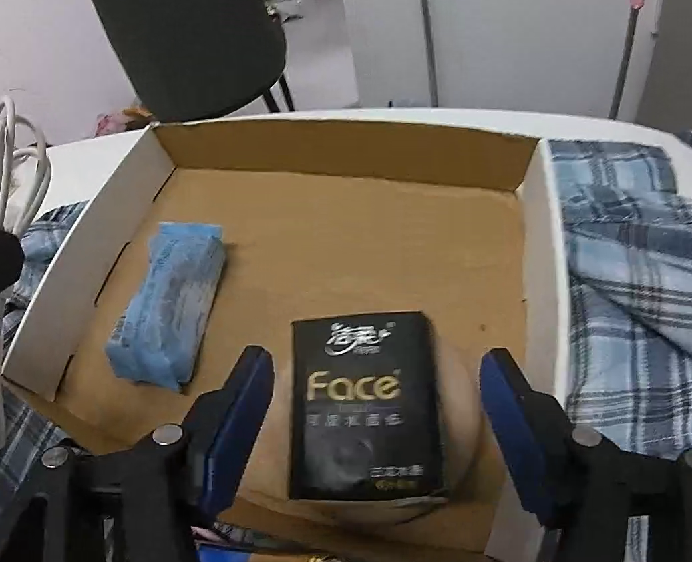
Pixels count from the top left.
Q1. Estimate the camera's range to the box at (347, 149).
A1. Roughly 214 millimetres from the viewpoint.

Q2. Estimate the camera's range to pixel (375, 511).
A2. Roughly 121 millimetres from the viewpoint.

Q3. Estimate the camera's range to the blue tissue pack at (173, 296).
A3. Roughly 177 millimetres from the viewpoint.

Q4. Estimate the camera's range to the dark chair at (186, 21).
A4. Roughly 733 millimetres from the viewpoint.

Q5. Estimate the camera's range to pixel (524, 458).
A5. Roughly 78 millimetres from the viewpoint.

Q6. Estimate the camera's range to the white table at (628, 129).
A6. Roughly 237 millimetres from the viewpoint.

